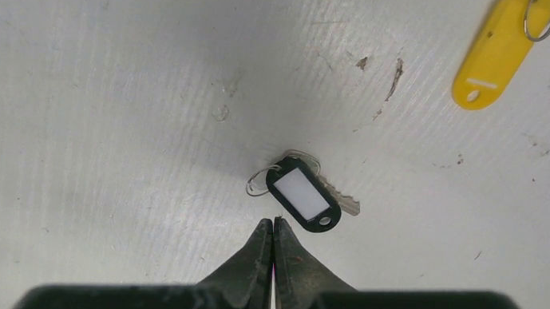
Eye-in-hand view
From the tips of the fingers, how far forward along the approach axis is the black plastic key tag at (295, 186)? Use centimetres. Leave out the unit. 2.3
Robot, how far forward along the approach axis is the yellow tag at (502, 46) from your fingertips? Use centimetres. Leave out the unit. 4.5
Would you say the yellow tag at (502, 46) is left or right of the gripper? right
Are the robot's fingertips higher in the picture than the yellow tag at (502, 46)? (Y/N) N
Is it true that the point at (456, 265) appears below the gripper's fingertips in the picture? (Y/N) Y
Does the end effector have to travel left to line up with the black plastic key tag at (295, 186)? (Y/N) N
